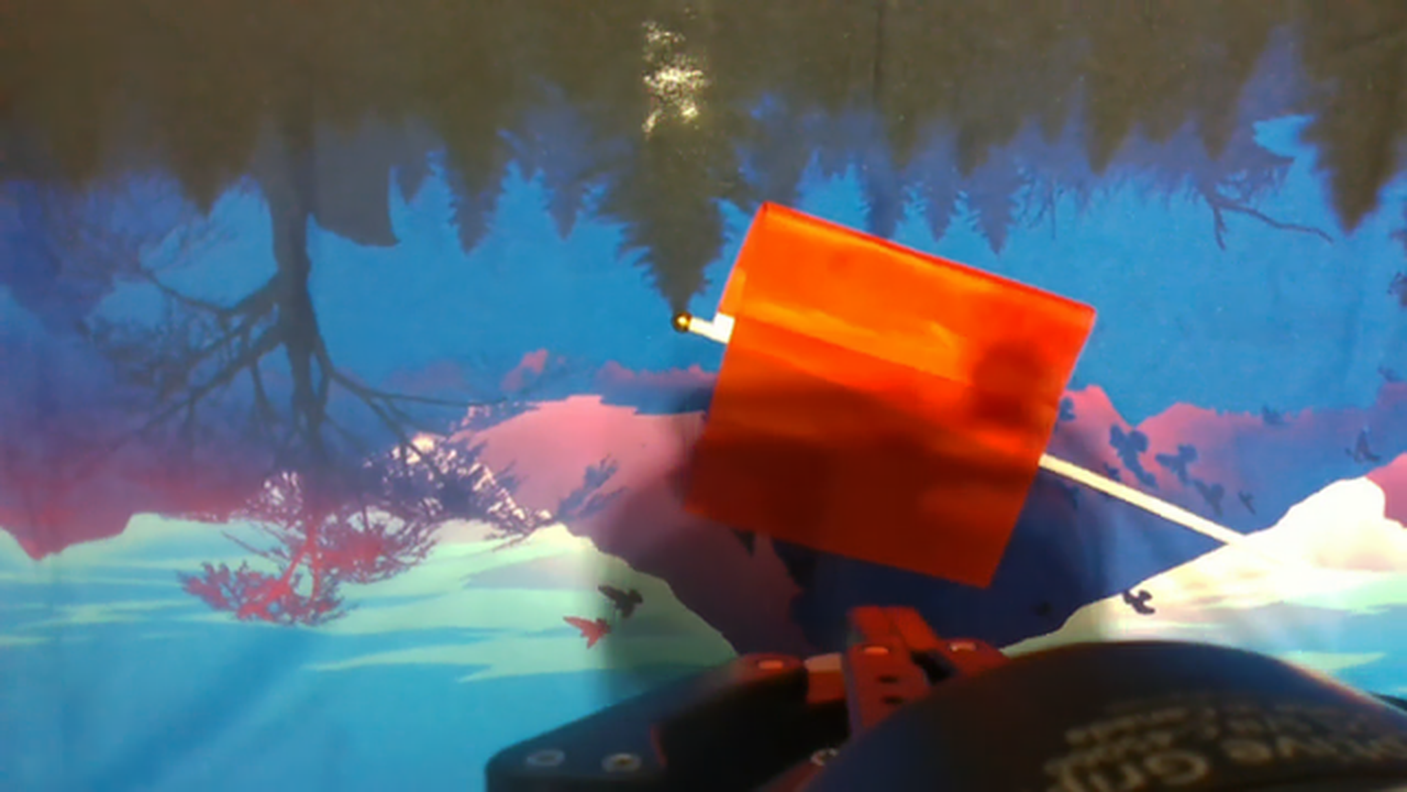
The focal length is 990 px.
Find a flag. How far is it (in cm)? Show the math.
Pixel: (902, 355)
Endpoints: (726, 357), (1038, 457)
Apparent size = sqrt((1038 - 726)**2 + (457 - 357)**2) = 328 px
True size ~ 14.1 cm
Depth = focal length * true size / apparent size = 990 * 14.1 / 328 = 42.6 cm
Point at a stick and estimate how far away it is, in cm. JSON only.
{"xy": [715, 331], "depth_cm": 41.4}
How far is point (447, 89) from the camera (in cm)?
39.6
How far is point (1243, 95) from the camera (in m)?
0.40
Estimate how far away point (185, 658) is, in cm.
43.6
